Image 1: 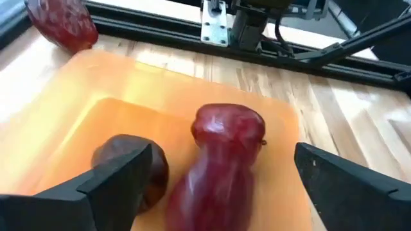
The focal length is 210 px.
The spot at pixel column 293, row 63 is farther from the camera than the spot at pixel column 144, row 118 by 122 mm.
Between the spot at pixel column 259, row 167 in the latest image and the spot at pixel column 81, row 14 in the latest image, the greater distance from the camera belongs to the spot at pixel column 81, row 14 in the latest image.
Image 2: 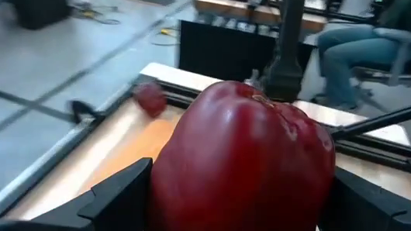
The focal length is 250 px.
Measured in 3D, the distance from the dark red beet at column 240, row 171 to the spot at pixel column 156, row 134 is 513 mm.
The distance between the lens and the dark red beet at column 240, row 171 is 71 mm.
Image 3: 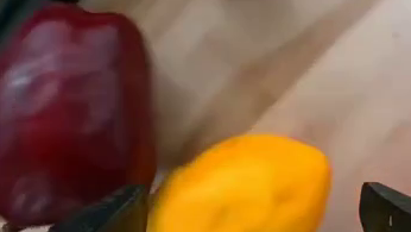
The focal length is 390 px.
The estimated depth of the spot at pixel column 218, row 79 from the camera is 169 mm.
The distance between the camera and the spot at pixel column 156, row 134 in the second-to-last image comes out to 569 mm.
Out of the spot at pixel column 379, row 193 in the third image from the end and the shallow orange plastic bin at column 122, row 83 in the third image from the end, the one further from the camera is the shallow orange plastic bin at column 122, row 83 in the third image from the end.
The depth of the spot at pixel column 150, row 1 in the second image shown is 4154 mm.
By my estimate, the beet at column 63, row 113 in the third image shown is 126 mm from the camera.
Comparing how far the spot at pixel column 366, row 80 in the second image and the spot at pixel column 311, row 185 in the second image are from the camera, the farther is the spot at pixel column 366, row 80 in the second image.
